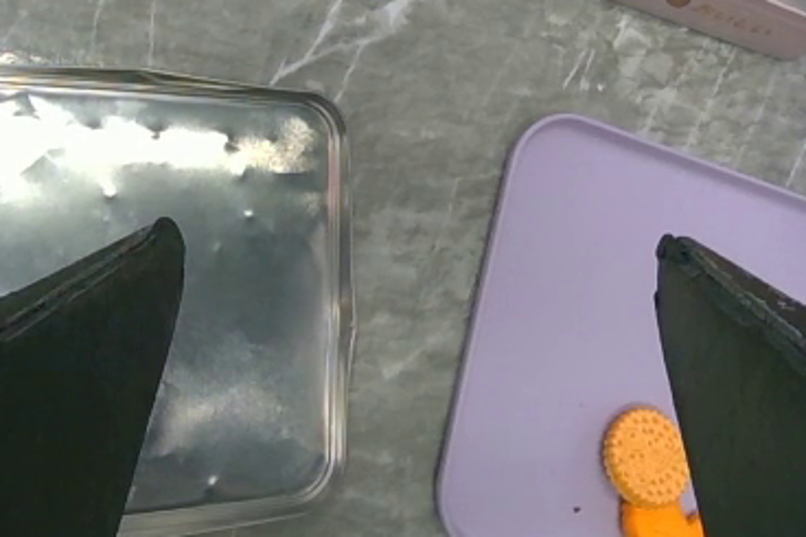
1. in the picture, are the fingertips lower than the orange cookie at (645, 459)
No.
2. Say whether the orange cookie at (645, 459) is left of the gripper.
No.
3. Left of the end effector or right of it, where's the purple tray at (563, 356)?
For alignment with the purple tray at (563, 356), the direction of travel is right.
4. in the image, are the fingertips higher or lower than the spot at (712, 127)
The fingertips are lower in the image.
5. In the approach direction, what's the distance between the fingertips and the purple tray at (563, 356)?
Along the gripper's pointing direction, the purple tray at (563, 356) lies ahead of the fingertips by 11.4 centimetres.
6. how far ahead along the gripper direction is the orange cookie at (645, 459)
Along the tool axis, the orange cookie at (645, 459) sits beyond the tool tip by 7.1 centimetres.
